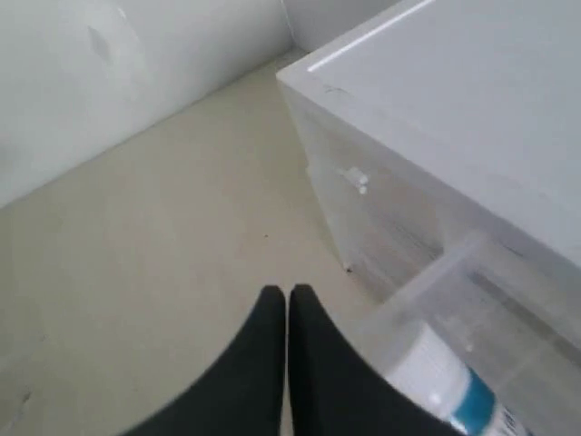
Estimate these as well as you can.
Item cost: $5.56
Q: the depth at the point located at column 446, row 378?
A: The image puts the point located at column 446, row 378 at a depth of 162 millimeters.
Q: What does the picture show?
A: A close, tilted view of a pale surface beside a white box-like structure, with a white and blue object near the bottom and dark gripper fingers at the edge.
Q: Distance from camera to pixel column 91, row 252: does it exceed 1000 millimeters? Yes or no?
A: No.
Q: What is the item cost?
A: The item cost is $5.56.
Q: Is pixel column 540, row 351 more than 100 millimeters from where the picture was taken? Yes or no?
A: Yes.
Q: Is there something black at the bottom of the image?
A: Yes, there is something black at the bottom.
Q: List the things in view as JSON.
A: ["pale beige surface", "white box-like structure", "white and blue object", "dark gripper fingers", "white wall-like surface"]
